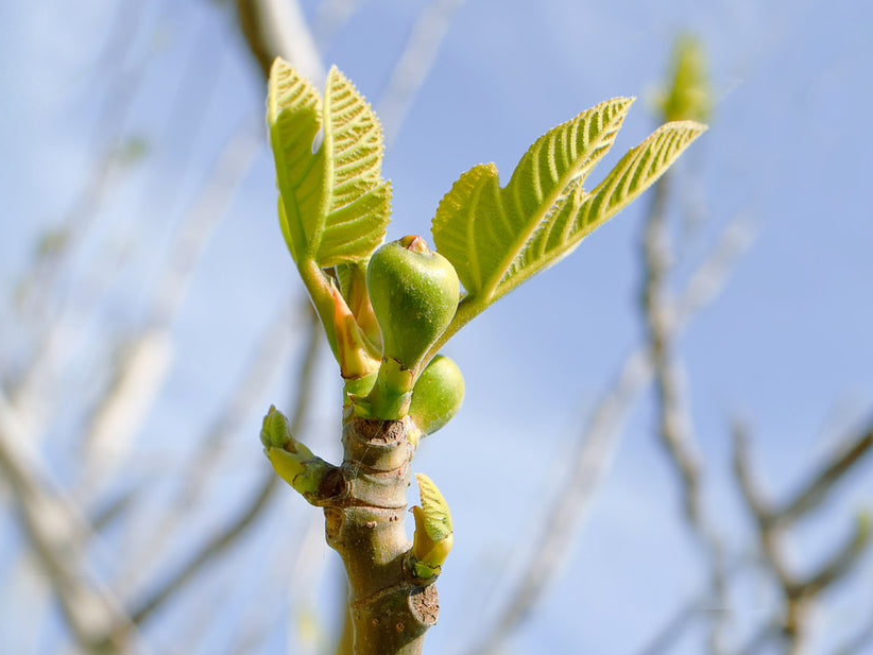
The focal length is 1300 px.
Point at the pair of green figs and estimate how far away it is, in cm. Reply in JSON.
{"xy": [412, 335], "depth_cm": 17.2}
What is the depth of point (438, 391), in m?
0.200
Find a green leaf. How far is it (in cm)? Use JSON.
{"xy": [546, 201], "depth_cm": 18.3}
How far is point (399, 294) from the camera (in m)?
0.169
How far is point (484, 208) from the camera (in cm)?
18.4
